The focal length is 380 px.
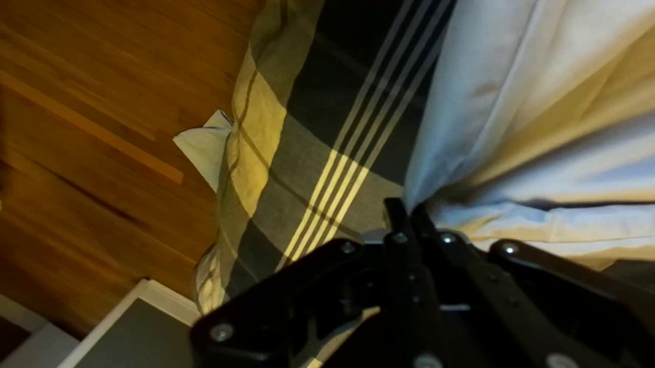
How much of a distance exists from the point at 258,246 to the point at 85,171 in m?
1.285

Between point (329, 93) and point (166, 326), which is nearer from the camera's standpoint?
point (329, 93)

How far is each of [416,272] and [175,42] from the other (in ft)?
3.642

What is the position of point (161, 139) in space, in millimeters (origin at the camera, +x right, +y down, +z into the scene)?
(-551, -152, 1226)

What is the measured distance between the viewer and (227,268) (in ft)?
1.668

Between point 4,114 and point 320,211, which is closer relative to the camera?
point 320,211

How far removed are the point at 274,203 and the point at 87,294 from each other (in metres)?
1.993

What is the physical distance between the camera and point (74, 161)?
139.9 centimetres

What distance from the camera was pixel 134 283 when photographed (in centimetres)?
173.8

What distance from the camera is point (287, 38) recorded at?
13.23 inches

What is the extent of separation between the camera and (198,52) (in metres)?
1.027

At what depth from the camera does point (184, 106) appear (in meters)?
1.134

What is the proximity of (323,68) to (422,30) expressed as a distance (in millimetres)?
86

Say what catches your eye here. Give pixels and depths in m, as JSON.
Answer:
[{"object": "wood floor", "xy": [102, 128], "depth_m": 1.269}, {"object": "pillowcase", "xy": [491, 96], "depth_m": 0.137}]

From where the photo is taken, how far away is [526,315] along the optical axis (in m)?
0.084

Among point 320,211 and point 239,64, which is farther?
point 239,64

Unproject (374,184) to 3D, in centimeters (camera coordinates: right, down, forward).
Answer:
(4.0, -0.1, 33.9)

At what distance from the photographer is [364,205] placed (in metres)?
0.356
